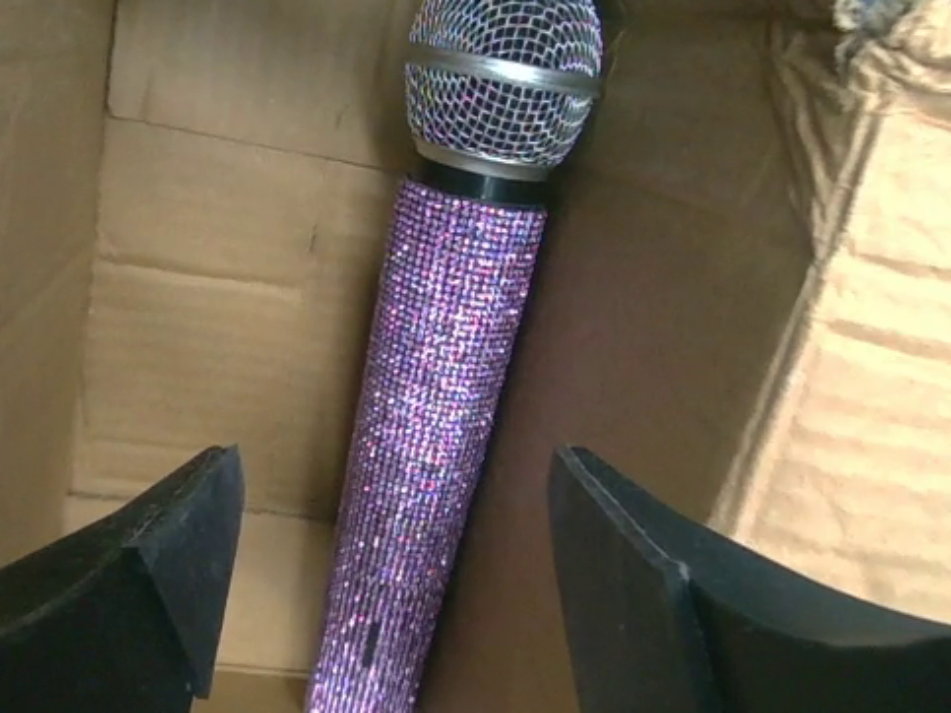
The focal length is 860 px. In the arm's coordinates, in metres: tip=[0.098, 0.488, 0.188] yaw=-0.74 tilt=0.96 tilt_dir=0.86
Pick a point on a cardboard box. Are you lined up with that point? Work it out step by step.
Cardboard box: pixel (887, 197)
Where the gripper would land if it went straight down: (384, 446)
Gap right in the picture ≈ 0.085 m
Gap up in the picture ≈ 0.041 m
Picture right, in the arm's axes = (cos(yaw), sin(yaw)) = (cos(-0.74), sin(-0.74)) = (0.738, -0.674)
Picture up, in the arm's axes = (-sin(yaw), cos(yaw)) = (0.674, 0.738)
Move = gap right × picture right + gap up × picture up = 0.085 × (0.738, -0.674) + 0.041 × (0.674, 0.738) = (0.090, -0.027) m
Target = tip + move = (0.098, 0.488) + (0.090, -0.027) = (0.188, 0.461) m
Length of the move = √(0.090² + (-0.027)²) = 0.094 m
Lined up (within 0.02 m)? 0.094 ≥ 0.02, so no
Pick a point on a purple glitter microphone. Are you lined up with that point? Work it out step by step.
Purple glitter microphone: pixel (505, 36)
Where the gripper would land if it went straight down: (384, 446)
Gap right in the picture ≈ 0.030 m
Gap up in the picture ≈ 0.098 m
Picture right, in the arm's axes = (cos(yaw), sin(yaw)) = (cos(-0.74), sin(-0.74)) = (0.738, -0.674)
Picture up, in the arm's axes = (-sin(yaw), cos(yaw)) = (0.674, 0.738)
Move = gap right × picture right + gap up × picture up = 0.030 × (0.738, -0.674) + 0.098 × (0.674, 0.738) = (0.088, 0.052) m
Target = tip + move = (0.098, 0.488) + (0.088, 0.052) = (0.186, 0.540) m
Length of the move = √(0.088² + 0.052²) = 0.102 m
Lined up (within 0.02 m)? 0.102 ≥ 0.02, so no
